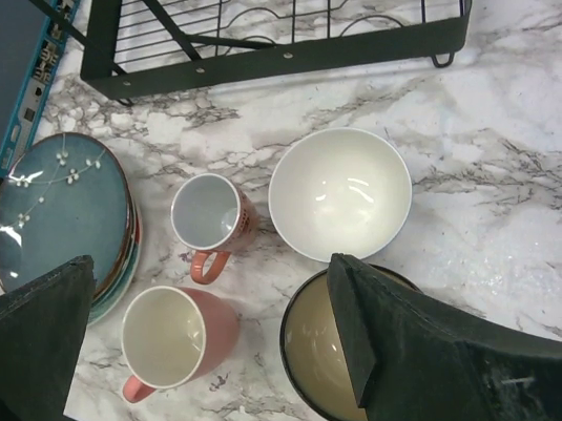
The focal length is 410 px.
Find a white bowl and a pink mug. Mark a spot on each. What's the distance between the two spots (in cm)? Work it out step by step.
White bowl: at (341, 189), depth ≈ 40.4 cm
Pink mug: at (180, 333), depth ≈ 42.7 cm
Gap in the image plane ≈ 21.9 cm
Depth gap = 42.7 - 40.4 = 2.3 cm
Straight-line distance = sqrt(gap in the image plane^2 + depth gap^2) = sqrt(21.9^2 + 2.3^2) = 22.0 cm
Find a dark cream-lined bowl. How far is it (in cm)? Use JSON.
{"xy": [311, 349], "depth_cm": 35.0}
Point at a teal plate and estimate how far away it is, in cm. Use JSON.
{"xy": [63, 205], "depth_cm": 49.5}
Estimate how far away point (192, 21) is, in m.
0.525
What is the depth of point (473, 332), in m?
0.076
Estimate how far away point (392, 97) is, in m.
0.408
